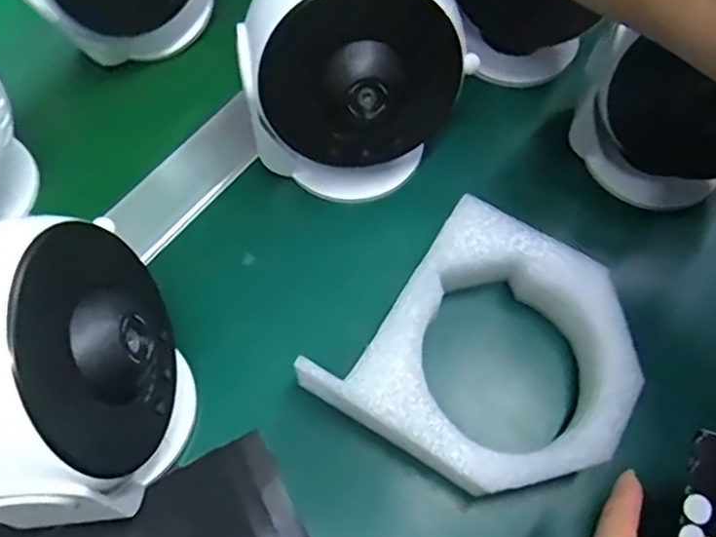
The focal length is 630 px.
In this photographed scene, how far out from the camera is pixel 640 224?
0.378 m

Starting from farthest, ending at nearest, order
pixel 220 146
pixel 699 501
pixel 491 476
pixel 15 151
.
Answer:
pixel 220 146 > pixel 15 151 > pixel 491 476 > pixel 699 501

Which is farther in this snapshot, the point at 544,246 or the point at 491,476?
the point at 544,246

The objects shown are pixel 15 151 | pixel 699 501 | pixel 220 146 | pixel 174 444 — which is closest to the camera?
pixel 699 501

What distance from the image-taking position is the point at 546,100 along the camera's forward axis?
1.286 ft

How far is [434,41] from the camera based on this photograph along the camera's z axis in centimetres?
28.9

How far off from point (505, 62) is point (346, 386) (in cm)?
23.6

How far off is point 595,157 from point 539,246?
0.093 metres

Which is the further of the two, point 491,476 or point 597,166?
point 597,166

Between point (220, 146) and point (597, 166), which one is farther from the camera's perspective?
point (220, 146)

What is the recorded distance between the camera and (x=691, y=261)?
37.0 cm

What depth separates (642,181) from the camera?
14.31 inches

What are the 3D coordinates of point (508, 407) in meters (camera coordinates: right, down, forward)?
(0.076, 0.071, 0.317)

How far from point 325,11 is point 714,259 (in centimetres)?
26.3

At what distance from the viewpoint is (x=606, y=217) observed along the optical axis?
0.387 metres

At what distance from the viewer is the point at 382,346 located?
29.1cm

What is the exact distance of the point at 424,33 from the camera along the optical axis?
285mm

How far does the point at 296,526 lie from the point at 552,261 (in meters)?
0.176

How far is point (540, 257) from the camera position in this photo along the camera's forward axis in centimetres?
30.7

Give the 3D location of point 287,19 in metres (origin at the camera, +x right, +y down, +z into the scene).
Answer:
(-0.031, -0.109, 0.274)

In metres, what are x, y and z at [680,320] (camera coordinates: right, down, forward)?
(0.199, 0.032, 0.380)

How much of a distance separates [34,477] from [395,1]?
0.231 meters

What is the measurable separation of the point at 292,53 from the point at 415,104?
65mm
